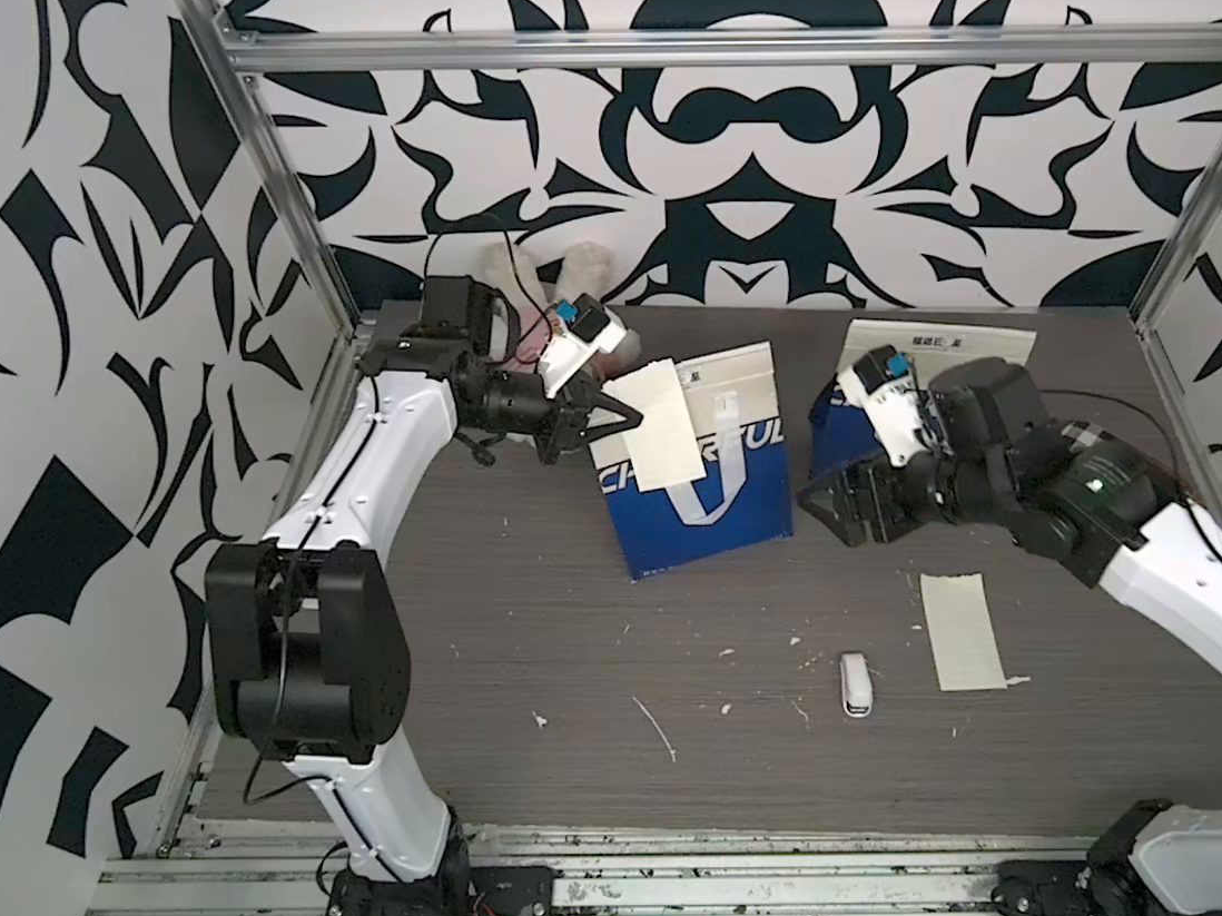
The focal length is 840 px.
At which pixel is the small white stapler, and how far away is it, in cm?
(858, 697), 84.7 cm
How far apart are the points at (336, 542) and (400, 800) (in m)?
0.221
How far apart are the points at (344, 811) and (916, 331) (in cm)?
64.6
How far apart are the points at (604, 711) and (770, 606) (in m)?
0.211
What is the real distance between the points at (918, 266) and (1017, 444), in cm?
70.5
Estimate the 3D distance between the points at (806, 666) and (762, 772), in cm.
11.9
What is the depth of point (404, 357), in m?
0.641
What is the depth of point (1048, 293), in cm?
125.7
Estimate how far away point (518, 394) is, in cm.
74.4
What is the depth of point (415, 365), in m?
0.633
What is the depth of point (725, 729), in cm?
86.3
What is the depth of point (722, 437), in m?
0.860
